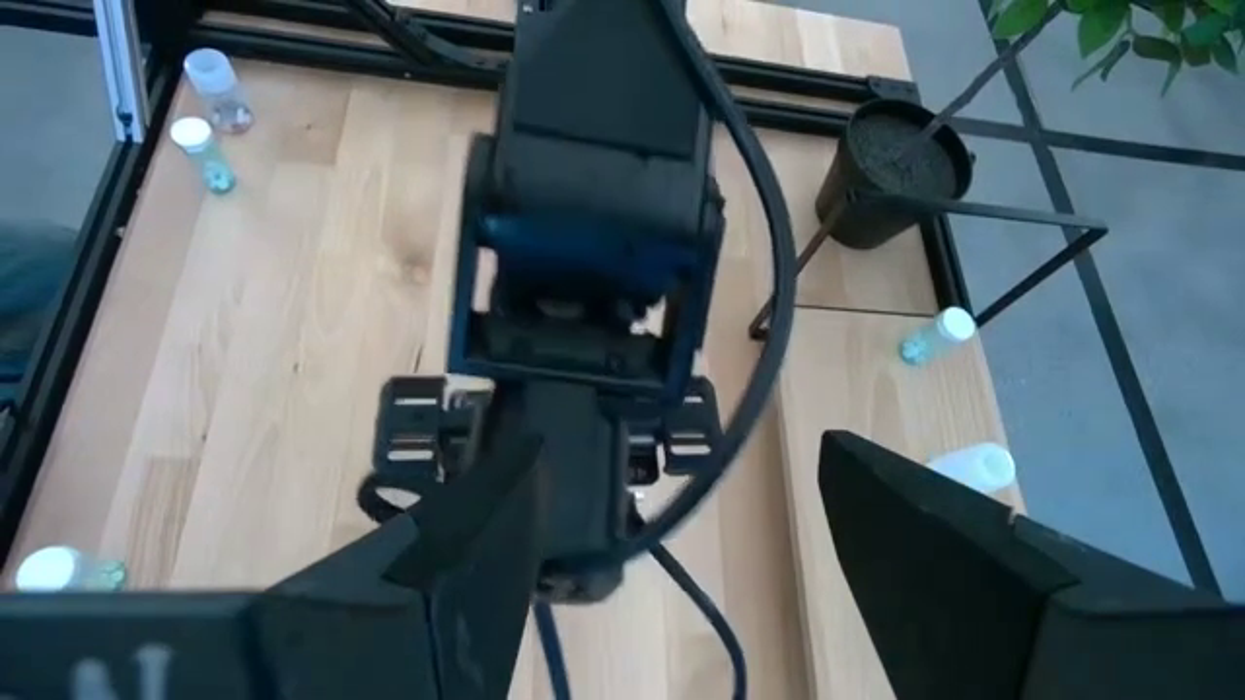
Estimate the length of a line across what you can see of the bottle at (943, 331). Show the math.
Physical size ≈ 6.4 cm
Edges: (901, 355), (970, 317)
Size in the image = √((970 - 901)² + (355 - 317)²) = 79 px
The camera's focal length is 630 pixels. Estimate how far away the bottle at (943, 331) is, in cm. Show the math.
Distance = focal length · physical size / size in the image = 630 · 6.4 / 79 = 51.0 cm
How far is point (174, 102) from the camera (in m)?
0.547
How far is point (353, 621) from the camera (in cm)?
4.6
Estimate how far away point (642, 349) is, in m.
0.212
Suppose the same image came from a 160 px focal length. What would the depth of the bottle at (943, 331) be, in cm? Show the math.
Distance = focal length · physical size / size in the image = 160 · 6.4 / 79 = 13.0 cm
